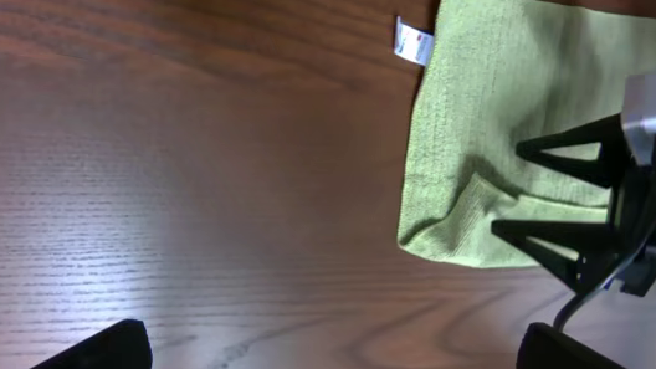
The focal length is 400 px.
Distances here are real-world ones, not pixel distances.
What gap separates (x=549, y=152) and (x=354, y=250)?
7.75 inches

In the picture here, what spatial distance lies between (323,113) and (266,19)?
0.07 metres

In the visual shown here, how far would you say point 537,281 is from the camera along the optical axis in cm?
41.5

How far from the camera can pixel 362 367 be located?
1.167ft

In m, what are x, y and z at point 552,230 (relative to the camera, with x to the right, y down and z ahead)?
(0.144, 0.030, 0.256)

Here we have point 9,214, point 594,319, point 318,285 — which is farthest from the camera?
point 594,319

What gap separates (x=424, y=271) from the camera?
356mm

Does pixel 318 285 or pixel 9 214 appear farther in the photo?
pixel 318 285

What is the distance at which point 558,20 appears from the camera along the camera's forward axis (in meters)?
0.34

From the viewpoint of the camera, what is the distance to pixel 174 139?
0.26 m

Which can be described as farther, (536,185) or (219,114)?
(536,185)

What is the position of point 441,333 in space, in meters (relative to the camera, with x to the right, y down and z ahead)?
(0.109, 0.144, 0.382)

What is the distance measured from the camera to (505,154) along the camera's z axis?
35.8 centimetres

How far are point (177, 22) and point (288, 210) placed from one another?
5.54 inches

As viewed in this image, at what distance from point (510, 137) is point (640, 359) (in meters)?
0.42

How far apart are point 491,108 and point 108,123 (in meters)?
0.29

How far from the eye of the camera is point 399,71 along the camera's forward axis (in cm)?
30.2

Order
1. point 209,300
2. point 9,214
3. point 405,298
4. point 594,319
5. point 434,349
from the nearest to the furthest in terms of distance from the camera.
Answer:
point 9,214, point 209,300, point 405,298, point 434,349, point 594,319

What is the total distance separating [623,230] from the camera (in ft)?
0.77

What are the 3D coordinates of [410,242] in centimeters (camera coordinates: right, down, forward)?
(7.0, 4.9, 33.9)

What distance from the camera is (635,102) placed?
0.22m

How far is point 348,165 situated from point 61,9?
198mm

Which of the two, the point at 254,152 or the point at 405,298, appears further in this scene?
the point at 405,298
